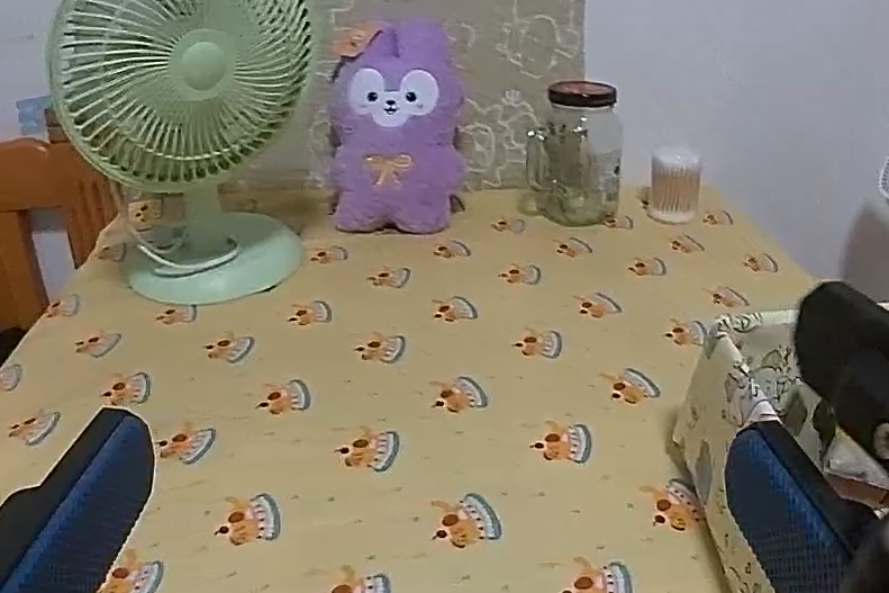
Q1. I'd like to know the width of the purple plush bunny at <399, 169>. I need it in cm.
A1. 12.4cm.

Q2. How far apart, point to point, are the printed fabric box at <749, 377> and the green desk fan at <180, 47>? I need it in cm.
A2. 41.4cm.

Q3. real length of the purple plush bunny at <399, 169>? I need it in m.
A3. 0.221m.

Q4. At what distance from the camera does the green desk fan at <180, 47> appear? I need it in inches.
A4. 18.1in.

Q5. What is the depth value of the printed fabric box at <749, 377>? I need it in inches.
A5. 11.4in.

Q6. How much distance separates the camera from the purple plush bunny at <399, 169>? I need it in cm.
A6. 68.9cm.

